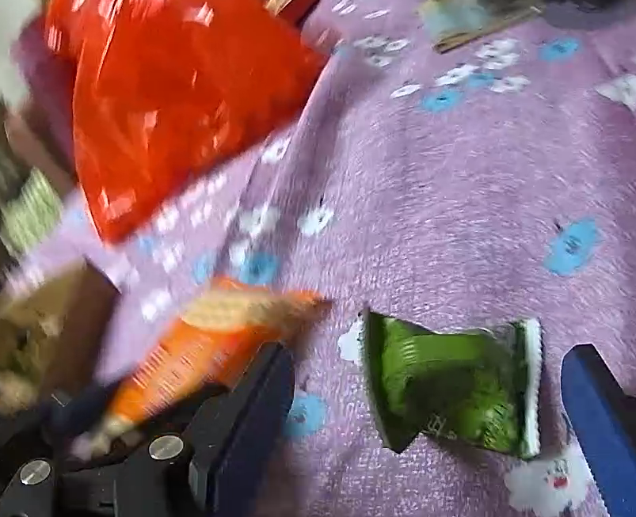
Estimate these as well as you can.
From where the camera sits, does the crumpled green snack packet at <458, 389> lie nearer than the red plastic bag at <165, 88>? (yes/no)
yes
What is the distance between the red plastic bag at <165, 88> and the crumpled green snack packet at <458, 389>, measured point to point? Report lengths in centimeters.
32.4 cm
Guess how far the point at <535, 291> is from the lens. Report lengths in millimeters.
161 mm
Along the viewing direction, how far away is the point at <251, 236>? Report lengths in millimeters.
294 mm
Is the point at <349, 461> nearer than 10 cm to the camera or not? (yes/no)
no
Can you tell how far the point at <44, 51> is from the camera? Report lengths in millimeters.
426 mm
